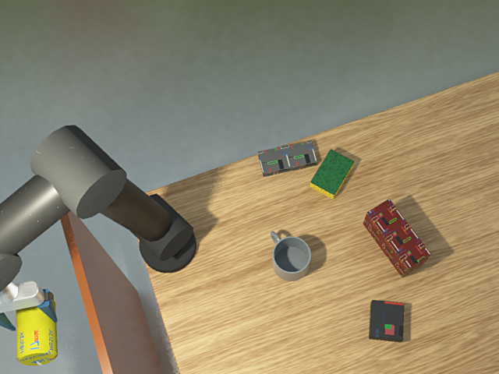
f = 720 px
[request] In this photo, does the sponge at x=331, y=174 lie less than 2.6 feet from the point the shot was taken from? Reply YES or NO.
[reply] NO
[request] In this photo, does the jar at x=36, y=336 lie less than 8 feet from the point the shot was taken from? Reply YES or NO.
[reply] YES
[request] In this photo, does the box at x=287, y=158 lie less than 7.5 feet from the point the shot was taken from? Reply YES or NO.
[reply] YES
